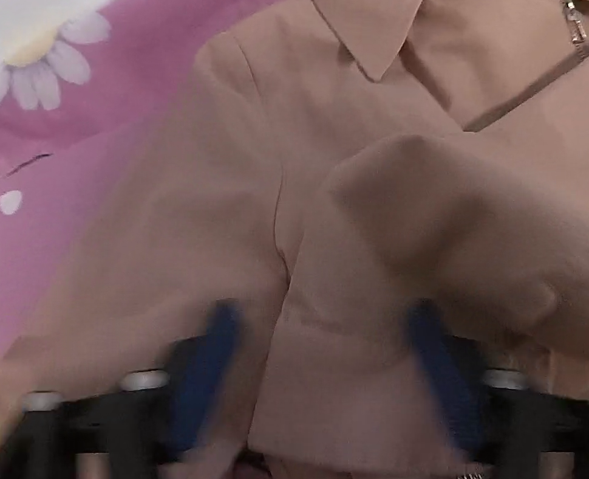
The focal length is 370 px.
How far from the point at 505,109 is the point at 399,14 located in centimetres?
7.9

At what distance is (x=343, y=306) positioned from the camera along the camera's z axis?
12.1cm

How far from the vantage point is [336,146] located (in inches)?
6.59

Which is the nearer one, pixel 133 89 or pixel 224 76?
pixel 224 76

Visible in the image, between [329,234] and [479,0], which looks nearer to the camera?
[329,234]

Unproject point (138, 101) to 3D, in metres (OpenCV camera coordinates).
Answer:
(-0.144, -0.121, 0.301)

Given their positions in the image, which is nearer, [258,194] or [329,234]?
[329,234]

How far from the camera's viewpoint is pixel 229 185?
162mm

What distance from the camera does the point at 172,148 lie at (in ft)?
0.605

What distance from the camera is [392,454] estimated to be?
10.1 cm

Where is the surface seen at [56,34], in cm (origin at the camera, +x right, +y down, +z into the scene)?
(-21.1, -17.0, 23.9)

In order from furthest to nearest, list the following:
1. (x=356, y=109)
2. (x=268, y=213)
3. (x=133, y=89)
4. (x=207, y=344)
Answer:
1. (x=133, y=89)
2. (x=356, y=109)
3. (x=268, y=213)
4. (x=207, y=344)

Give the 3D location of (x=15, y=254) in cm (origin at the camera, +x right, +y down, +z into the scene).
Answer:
(-19.3, 1.4, 20.5)

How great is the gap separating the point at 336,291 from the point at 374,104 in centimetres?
10.0

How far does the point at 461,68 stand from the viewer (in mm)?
167

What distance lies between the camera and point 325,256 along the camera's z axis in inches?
5.00

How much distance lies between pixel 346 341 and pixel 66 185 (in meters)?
0.217

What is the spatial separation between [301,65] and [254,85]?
0.030 meters

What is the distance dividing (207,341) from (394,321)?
0.060 metres

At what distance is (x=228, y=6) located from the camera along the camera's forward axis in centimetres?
26.0

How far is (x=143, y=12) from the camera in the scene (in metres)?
0.248

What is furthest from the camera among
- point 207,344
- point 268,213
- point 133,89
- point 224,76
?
point 133,89

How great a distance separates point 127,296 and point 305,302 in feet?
0.242
